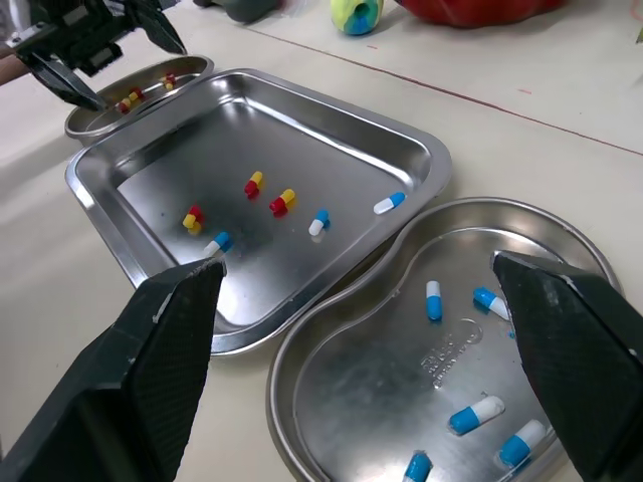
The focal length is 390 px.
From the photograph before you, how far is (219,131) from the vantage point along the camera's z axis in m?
0.39

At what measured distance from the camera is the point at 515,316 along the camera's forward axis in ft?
0.29

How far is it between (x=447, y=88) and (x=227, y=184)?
0.21 meters

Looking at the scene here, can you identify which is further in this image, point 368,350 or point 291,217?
point 291,217

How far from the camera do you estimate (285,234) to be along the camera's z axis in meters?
0.27

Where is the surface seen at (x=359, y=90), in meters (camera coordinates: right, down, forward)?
(0.035, -0.146, 0.374)

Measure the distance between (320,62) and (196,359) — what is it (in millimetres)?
420

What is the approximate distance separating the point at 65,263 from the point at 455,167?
0.976 feet

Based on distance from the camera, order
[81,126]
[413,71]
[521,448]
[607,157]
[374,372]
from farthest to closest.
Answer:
[81,126] > [413,71] > [607,157] > [374,372] > [521,448]

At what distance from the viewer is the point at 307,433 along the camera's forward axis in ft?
0.57

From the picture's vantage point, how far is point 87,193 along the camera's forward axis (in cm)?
32.0

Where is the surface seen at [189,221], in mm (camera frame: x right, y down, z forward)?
(-100, -16, 294)

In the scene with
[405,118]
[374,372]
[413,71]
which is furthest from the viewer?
[413,71]

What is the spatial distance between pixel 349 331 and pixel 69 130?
0.40 meters

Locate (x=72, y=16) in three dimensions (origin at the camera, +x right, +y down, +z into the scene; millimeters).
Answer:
(-191, -173, 296)

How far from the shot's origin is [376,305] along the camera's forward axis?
212 mm

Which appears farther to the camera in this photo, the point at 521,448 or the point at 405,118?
the point at 405,118

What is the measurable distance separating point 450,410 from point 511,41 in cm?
36.2

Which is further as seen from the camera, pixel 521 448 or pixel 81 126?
pixel 81 126

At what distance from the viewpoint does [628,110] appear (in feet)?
0.90

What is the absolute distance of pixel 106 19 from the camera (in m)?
0.31

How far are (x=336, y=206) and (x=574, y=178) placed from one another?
15.3 centimetres

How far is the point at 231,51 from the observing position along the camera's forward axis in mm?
516
